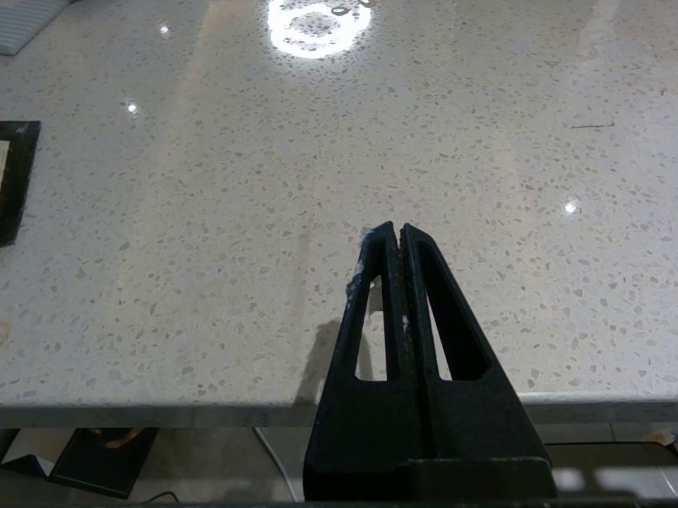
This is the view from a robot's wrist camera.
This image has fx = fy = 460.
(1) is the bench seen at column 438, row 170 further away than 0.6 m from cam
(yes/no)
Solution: No.
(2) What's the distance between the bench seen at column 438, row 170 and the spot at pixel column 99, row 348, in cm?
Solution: 17.8 cm.
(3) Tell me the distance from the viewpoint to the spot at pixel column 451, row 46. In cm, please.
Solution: 29.8 cm.
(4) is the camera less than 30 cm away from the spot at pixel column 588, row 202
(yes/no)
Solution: Yes.
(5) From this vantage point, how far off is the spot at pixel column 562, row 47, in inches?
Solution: 11.6 in.
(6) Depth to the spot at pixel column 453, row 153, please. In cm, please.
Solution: 24.5 cm.
